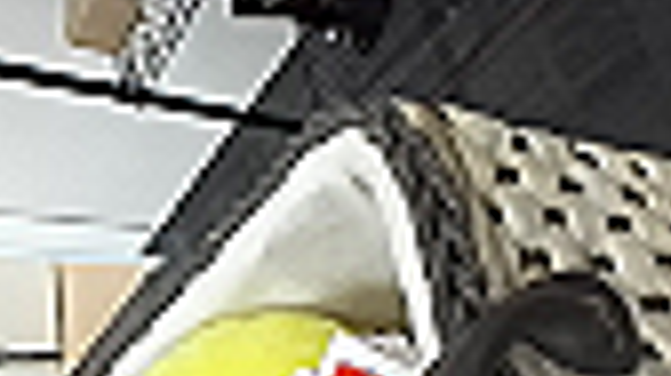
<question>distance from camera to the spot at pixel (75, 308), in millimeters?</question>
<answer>3181 millimeters</answer>
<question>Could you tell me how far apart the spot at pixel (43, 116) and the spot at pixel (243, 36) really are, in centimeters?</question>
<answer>51.2 centimeters</answer>
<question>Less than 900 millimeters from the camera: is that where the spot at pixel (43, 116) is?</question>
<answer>no</answer>
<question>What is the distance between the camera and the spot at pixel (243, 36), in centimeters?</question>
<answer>156.7 centimeters</answer>
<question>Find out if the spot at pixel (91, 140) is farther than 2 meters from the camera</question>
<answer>no</answer>
